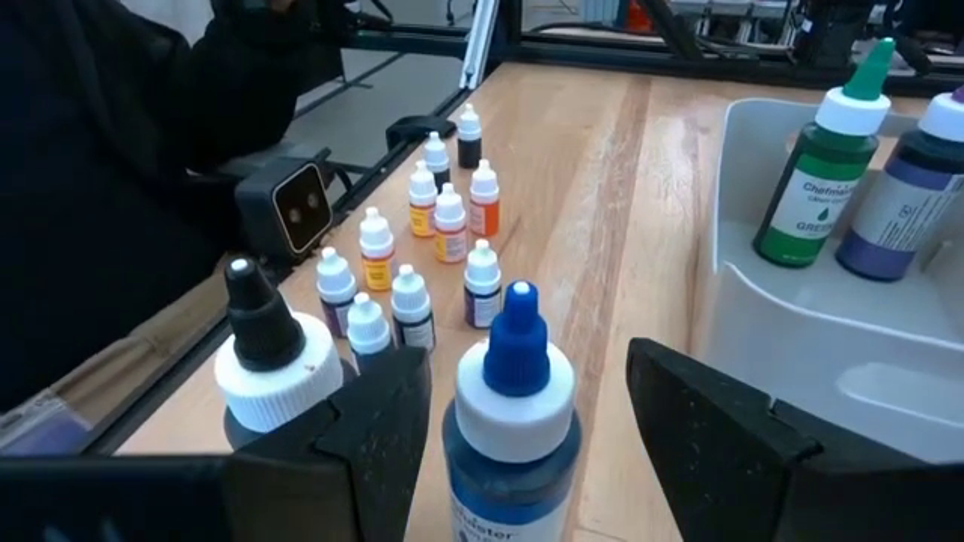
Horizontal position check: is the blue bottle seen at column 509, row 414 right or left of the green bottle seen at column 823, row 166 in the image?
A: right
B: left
B
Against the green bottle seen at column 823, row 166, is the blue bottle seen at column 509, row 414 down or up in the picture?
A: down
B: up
A
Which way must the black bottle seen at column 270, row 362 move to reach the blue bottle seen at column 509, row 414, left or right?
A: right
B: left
A
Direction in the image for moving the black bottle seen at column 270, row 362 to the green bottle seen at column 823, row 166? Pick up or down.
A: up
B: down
A
